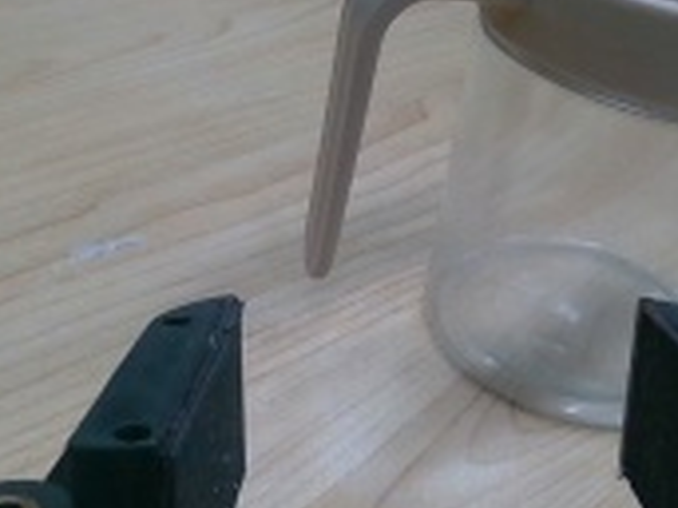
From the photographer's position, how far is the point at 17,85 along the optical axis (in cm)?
30.0

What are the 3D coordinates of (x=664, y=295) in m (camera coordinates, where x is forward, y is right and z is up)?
(0.170, 0.065, -0.008)

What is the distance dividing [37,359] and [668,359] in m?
0.144

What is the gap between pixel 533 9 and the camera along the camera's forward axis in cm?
15.3

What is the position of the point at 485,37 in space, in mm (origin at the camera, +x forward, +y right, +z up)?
(172, 29, 42)

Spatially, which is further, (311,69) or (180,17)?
(180,17)

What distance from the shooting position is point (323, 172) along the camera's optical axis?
180 millimetres

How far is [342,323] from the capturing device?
21.2 centimetres

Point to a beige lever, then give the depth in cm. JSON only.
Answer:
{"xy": [354, 97], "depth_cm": 16.6}

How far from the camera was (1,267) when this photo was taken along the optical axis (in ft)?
0.710

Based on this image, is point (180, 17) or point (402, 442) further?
point (180, 17)

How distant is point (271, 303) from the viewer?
0.709 feet

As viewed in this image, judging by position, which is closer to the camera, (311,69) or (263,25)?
(311,69)

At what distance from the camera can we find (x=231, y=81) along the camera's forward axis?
0.320 metres

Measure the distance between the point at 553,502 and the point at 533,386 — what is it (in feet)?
0.092

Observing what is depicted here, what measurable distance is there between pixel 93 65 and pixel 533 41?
0.682ft

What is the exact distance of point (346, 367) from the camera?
199mm

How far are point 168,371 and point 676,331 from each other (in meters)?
0.053
